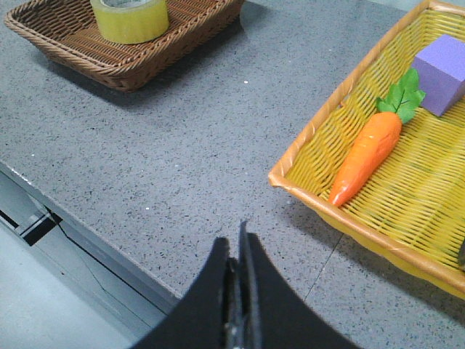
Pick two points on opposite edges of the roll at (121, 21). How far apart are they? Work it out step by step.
True size ~ 10.6 cm
Opposite edges: (96, 21), (168, 21)
Size in the image = 168 - 96 = 72 px
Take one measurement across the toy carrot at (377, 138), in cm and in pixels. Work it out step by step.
True size ~ 3.8 cm
Opposite edges: (362, 129), (393, 148)
Size in the image = sqrt((393 - 362)**2 + (148 - 129)**2) = 36 px
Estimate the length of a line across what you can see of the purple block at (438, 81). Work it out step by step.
True size ~ 9.2 cm
Opposite edges: (438, 38), (438, 115)
Size in the image = 115 - 38 = 77 px
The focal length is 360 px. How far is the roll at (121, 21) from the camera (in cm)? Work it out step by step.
Distance from the camera = focal length * true size / size in the image = 360 * 10.6 / 72 = 53.0 cm
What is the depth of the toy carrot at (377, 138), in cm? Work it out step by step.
Distance from the camera = focal length * true size / size in the image = 360 * 3.8 / 36 = 38.0 cm
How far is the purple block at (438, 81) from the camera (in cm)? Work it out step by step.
Distance from the camera = focal length * true size / size in the image = 360 * 9.2 / 77 = 43.0 cm
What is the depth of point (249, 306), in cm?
7.8
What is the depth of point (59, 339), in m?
1.017
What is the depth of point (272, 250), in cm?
33.9
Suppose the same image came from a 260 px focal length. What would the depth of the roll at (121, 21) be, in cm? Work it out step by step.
Distance from the camera = focal length * true size / size in the image = 260 * 10.6 / 72 = 38.3 cm
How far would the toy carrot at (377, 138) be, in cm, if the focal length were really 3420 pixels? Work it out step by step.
Distance from the camera = focal length * true size / size in the image = 3420 * 3.8 / 36 = 361.0 cm
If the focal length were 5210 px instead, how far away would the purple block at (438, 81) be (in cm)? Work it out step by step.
Distance from the camera = focal length * true size / size in the image = 5210 * 9.2 / 77 = 622.5 cm
